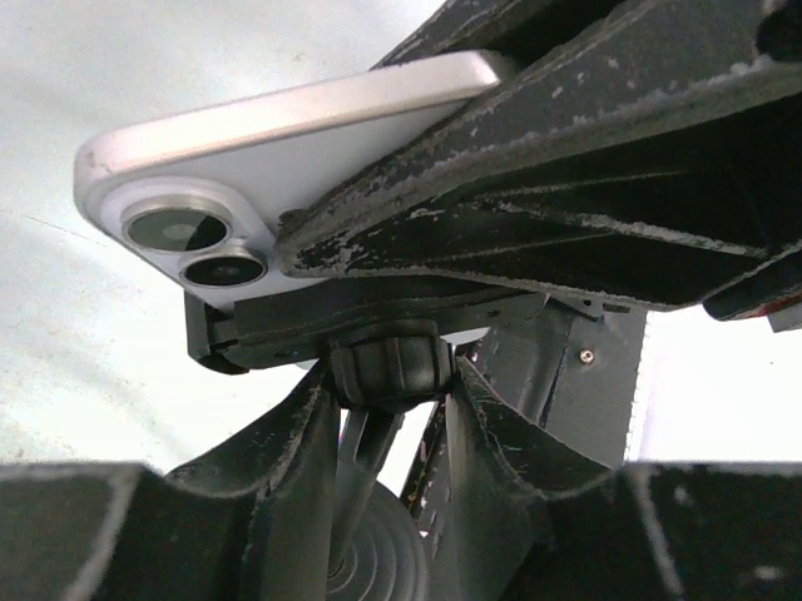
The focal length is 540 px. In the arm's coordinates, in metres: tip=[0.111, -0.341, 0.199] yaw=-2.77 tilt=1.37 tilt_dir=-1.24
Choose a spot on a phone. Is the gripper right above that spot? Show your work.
Phone: at (192, 178)
Spot straight below the gripper: (396, 365)
Gap right in the image ≈ -0.045 m
Gap up in the image ≈ -0.005 m, after correcting for the viewing angle (in raw pixels, the point is above the landing spot)
Image right, in the arm's axes = (cos(yaw), sin(yaw)) = (cos(-2.77), sin(-2.77)) = (-0.932, -0.363)
Image up, in the arm's axes = (-sin(yaw), cos(yaw)) = (0.363, -0.932)
Move = gap right × image right + gap up × image up = -0.045 × (-0.932, -0.363) + (-0.005) × (0.363, -0.932) = (0.040, 0.021) m
Goal = tip + move = (0.111, -0.341) + (0.040, 0.021) = (0.151, -0.320) m
Length of the move = √(0.040² + 0.021²) = 0.045 m
Lined up (within 0.02 m)? 0.045 ≥ 0.02, so no
